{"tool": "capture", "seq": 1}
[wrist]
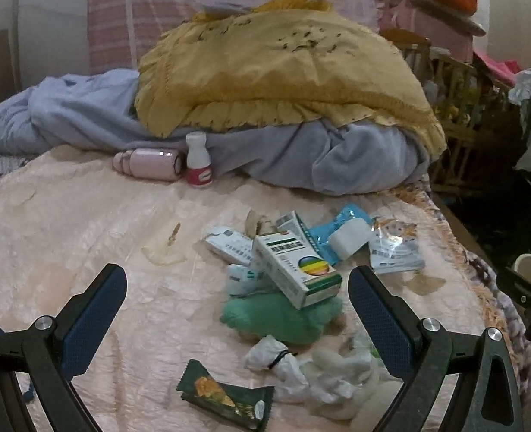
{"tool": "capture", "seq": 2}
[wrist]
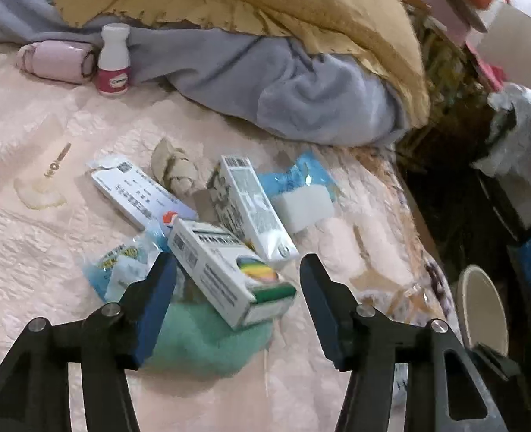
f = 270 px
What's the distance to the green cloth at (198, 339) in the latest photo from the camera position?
Around 15.7 centimeters.
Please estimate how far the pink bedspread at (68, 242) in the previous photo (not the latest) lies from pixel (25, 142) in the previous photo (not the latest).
Around 55.4 centimeters.
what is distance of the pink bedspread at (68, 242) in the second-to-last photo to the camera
Around 34.6 centimeters.
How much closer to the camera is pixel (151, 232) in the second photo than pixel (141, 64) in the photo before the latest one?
27.0 centimeters.
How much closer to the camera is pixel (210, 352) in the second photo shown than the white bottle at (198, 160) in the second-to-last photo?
34.7 centimeters.
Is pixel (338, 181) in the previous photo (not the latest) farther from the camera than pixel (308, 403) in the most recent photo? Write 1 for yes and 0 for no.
1
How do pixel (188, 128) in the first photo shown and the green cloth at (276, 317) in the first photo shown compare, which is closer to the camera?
The green cloth at (276, 317) in the first photo shown.
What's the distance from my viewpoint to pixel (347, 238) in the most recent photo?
Around 32.3 centimeters.
